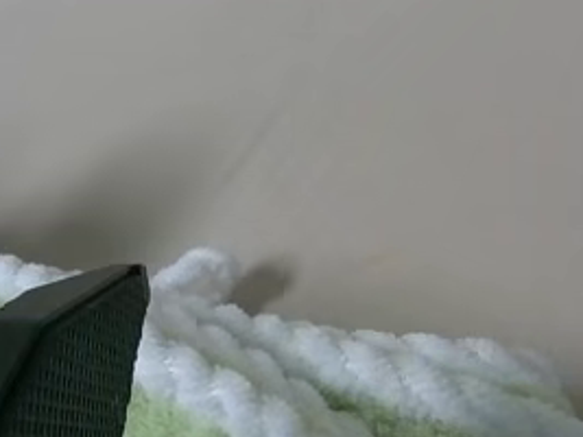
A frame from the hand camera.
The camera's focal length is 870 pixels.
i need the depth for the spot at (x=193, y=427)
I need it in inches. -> approximately 5.3 in
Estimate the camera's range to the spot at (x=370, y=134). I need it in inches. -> approximately 8.6 in
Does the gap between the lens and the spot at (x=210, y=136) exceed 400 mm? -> no
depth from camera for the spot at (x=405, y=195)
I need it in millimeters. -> approximately 202 mm
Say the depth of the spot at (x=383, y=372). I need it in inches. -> approximately 5.8 in
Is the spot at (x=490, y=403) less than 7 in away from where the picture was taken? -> yes
